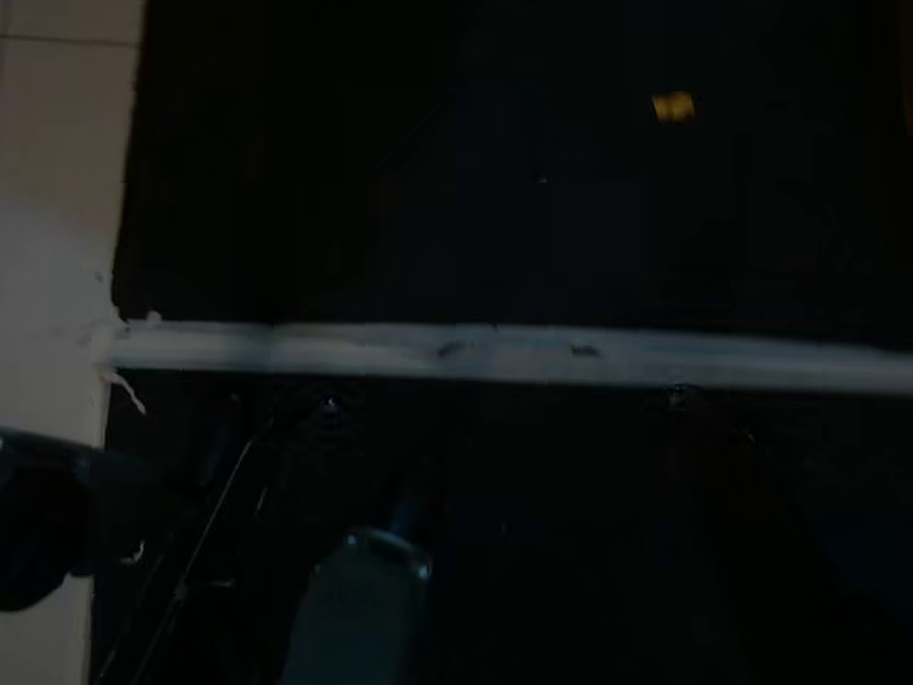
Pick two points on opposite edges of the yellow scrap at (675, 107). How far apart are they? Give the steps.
True span ≈ 4.7 cm
Edge pixels: (652, 107), (694, 107)
Apparent span = 694 - 652 = 42 px
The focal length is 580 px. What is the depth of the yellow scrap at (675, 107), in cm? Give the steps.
Depth = focal length * true span / apparent span = 580 * 4.7 / 42 = 64.9 cm
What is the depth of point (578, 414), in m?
0.627
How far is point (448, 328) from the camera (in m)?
0.639
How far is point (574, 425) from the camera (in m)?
0.626
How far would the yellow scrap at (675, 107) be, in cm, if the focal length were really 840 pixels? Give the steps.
Depth = focal length * true span / apparent span = 840 * 4.7 / 42 = 94.0 cm
